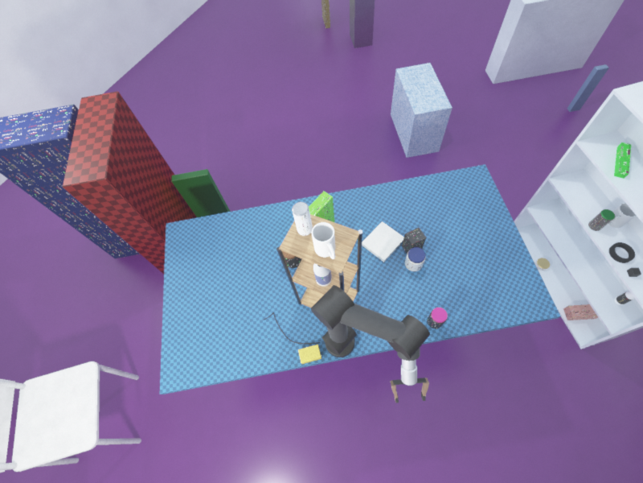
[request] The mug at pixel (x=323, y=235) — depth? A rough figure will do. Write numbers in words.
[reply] one hundred twenty-one centimetres
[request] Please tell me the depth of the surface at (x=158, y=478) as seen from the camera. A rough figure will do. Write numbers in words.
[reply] two hundred thirteen centimetres
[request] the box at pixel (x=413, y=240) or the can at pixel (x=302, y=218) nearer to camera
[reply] the can
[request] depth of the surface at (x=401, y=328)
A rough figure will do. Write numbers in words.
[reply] one hundred twenty-three centimetres
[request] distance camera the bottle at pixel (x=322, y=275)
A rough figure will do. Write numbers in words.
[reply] one hundred thirty-six centimetres
